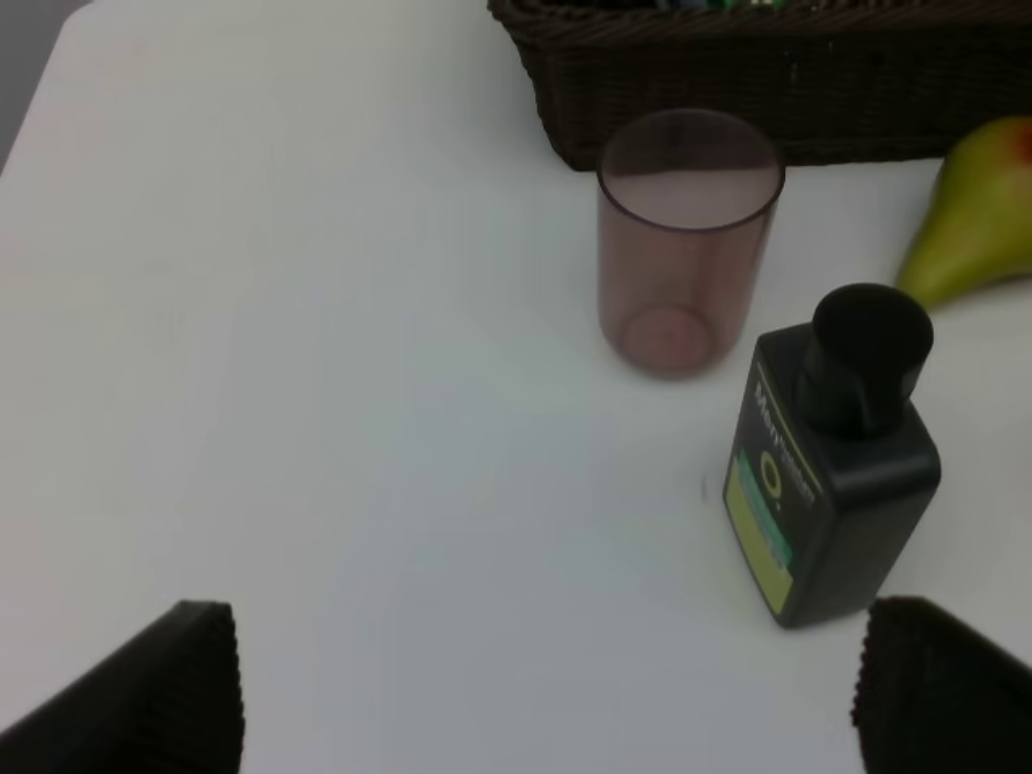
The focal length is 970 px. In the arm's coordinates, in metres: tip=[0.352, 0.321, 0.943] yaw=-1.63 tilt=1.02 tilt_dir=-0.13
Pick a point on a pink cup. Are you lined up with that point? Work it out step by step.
Pink cup: at (686, 242)
Where the gripper would land if lowered straight down: below the picture
Offset right in the picture ≈ 0.067 m
Offset up in the picture ≈ 0.189 m
Picture right, in the arm's axes = (cos(yaw), sin(yaw)) = (cos(-1.63), sin(-1.63)) = (-0.059, -0.998)
Picture up, in the arm's axes = (-sin(yaw), cos(yaw)) = (0.998, -0.059)
Move = offset right × picture right + offset up × picture up = 0.067 × (-0.059, -0.998) + 0.189 × (0.998, -0.059) = (0.185, -0.078) m
Goal = tip + move = (0.352, 0.321) + (0.185, -0.078) = (0.537, 0.243) m
Distance to move = √(0.185² + (-0.078)²) = 0.201 m
Lined up (within 0.02 m)? 0.201 ≥ 0.02, so no
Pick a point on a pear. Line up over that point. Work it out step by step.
Pear: at (976, 218)
Where the gripper would land if lowered straight down: below the picture
Offset right in the picture ≈ 0.198 m
Offset up in the picture ≈ 0.238 m
Picture right, in the arm's axes = (cos(yaw), sin(yaw)) = (cos(-1.63), sin(-1.63)) = (-0.059, -0.998)
Picture up, in the arm's axes = (-sin(yaw), cos(yaw)) = (0.998, -0.059)
Move = offset right × picture right + offset up × picture up = 0.198 × (-0.059, -0.998) + 0.238 × (0.998, -0.059) = (0.226, -0.212) m
Goal = tip + move = (0.352, 0.321) + (0.226, -0.212) = (0.578, 0.109) m
Distance to move = √(0.226² + (-0.212)²) = 0.310 m
Already lined up (within 0.02 m)? 0.310 ≥ 0.02, so no
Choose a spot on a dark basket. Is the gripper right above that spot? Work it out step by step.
Dark basket: at (774, 83)
Where the gripper would land if lowered straight down: below the picture
Offset right in the picture ≈ 0.124 m
Offset up in the picture ≈ 0.308 m
Picture right, in the arm's axes = (cos(yaw), sin(yaw)) = (cos(-1.63), sin(-1.63)) = (-0.059, -0.998)
Picture up, in the arm's axes = (-sin(yaw), cos(yaw)) = (0.998, -0.059)
Move = offset right × picture right + offset up × picture up = 0.124 × (-0.059, -0.998) + 0.308 × (0.998, -0.059) = (0.300, -0.142) m
Goal = tip + move = (0.352, 0.321) + (0.300, -0.142) = (0.652, 0.179) m
Distance to move = √(0.300² + (-0.142)²) = 0.332 m
Lined up (within 0.02 m)? 0.332 ≥ 0.02, so no
